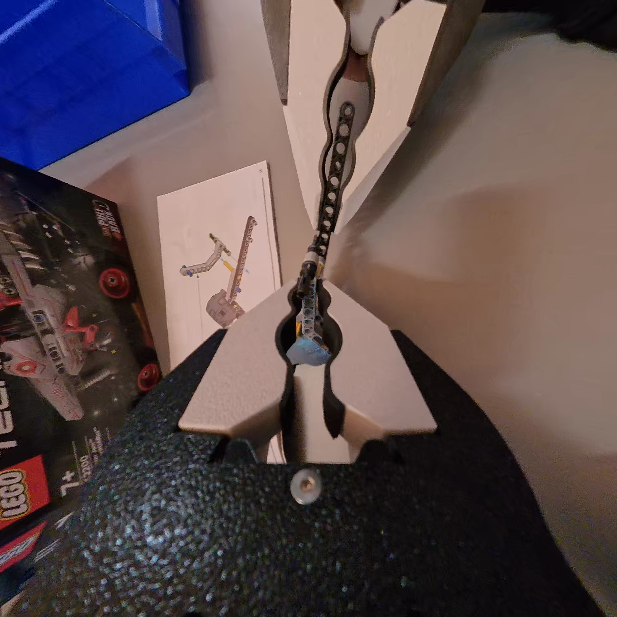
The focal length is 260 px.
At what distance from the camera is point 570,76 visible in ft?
0.56

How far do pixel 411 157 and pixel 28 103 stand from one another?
348 millimetres

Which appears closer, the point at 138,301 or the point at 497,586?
the point at 497,586

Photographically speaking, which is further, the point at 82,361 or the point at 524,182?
the point at 82,361

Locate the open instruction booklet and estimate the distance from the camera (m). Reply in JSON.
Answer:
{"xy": [217, 233], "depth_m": 0.248}

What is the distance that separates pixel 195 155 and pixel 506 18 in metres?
0.27

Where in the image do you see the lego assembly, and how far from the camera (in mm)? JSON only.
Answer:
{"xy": [308, 328], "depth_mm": 139}

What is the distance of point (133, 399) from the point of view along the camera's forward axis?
23.0 cm

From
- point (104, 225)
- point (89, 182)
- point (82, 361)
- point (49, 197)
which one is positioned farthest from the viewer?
point (89, 182)

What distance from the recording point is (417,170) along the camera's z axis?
19.7 centimetres

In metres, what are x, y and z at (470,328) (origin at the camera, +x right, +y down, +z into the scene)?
(0.116, 0.015, 0.185)

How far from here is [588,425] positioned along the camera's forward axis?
16.4cm

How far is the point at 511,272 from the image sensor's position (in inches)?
7.02

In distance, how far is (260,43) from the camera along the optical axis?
239 mm

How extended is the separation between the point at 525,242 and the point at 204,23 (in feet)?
1.17

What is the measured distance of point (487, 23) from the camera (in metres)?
0.18

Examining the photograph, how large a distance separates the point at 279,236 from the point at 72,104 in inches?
9.44

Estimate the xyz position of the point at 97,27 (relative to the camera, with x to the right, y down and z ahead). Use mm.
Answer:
(-153, -204, 188)

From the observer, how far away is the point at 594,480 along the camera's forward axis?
163 millimetres
